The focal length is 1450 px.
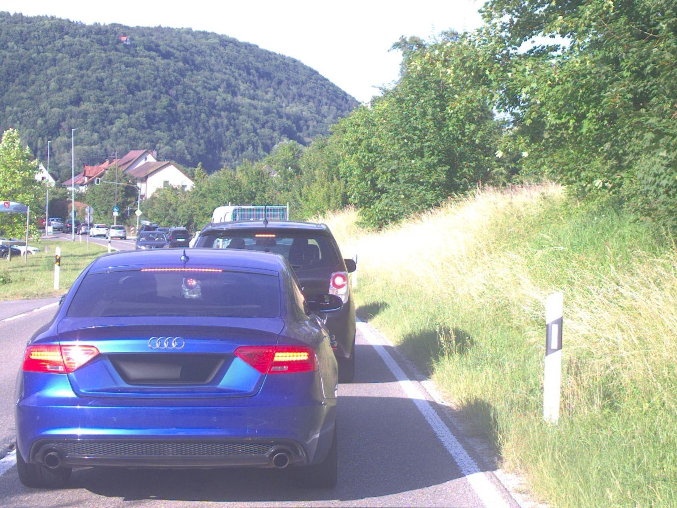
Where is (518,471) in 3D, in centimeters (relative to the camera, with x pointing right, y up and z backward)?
(114, -137, -924)

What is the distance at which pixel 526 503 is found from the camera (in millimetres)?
8305

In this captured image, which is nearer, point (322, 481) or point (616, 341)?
point (322, 481)

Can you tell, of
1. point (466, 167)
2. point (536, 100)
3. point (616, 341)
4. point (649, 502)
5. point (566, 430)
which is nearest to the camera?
point (649, 502)

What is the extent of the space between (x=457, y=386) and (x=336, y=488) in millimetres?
5534

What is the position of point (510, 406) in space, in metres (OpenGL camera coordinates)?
(1.39, -1.22, -11.71)

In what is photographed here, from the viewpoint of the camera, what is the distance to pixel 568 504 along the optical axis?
780 centimetres

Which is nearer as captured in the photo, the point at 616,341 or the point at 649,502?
the point at 649,502

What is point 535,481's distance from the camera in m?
8.94

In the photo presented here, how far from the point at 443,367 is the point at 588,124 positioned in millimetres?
13288

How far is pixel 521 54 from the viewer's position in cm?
2849

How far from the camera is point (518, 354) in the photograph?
15.2 metres

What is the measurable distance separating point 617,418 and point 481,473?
2124mm

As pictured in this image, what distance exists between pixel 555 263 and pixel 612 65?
358cm

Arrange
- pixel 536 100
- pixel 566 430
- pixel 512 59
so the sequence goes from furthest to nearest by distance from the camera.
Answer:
1. pixel 512 59
2. pixel 536 100
3. pixel 566 430

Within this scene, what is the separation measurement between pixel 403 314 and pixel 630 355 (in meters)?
10.1

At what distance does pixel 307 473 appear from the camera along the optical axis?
7.91m

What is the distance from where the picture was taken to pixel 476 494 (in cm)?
844

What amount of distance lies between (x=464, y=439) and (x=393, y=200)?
184ft

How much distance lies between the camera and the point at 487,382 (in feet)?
41.5

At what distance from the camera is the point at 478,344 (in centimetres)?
1637

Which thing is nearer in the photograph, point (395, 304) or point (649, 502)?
point (649, 502)

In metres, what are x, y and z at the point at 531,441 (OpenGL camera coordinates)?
(1.33, -1.28, -10.02)
